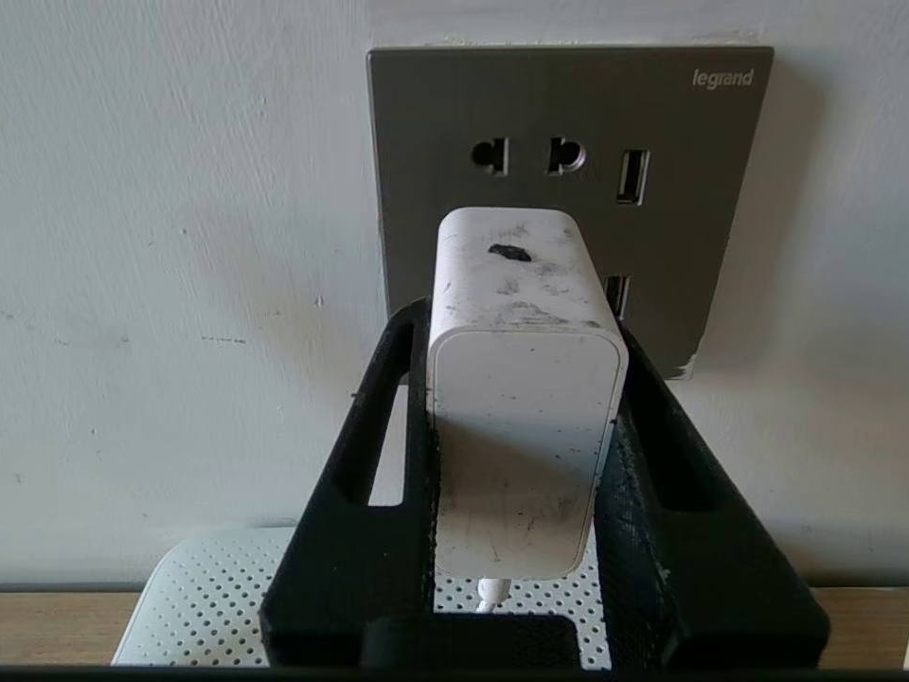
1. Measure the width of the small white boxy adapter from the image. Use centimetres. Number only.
3
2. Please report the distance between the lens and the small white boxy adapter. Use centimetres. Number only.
9
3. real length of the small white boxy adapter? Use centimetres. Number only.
7
